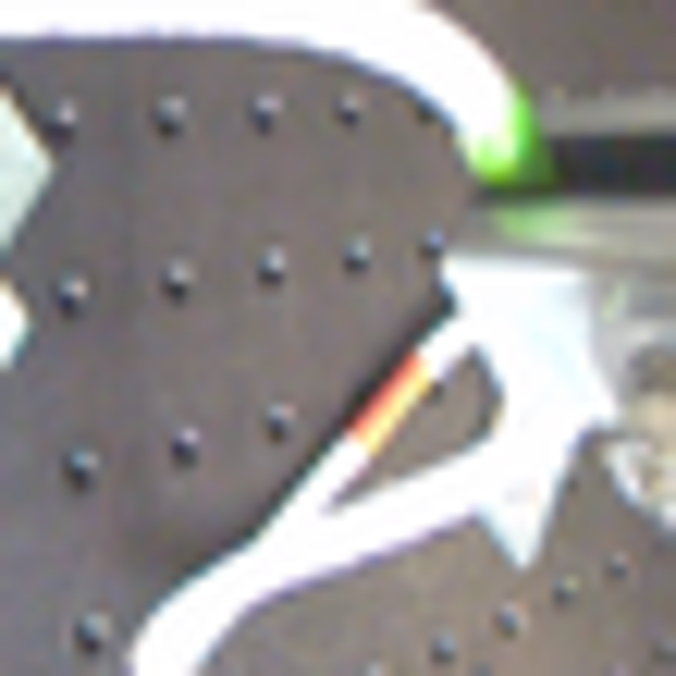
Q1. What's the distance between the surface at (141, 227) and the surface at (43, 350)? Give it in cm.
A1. about 2.8 cm

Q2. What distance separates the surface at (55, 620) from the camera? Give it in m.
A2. about 0.236 m

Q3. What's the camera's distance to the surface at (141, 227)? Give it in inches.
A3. about 9.8 in

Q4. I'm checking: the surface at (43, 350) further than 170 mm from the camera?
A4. yes

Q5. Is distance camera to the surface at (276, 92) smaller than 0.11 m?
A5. no

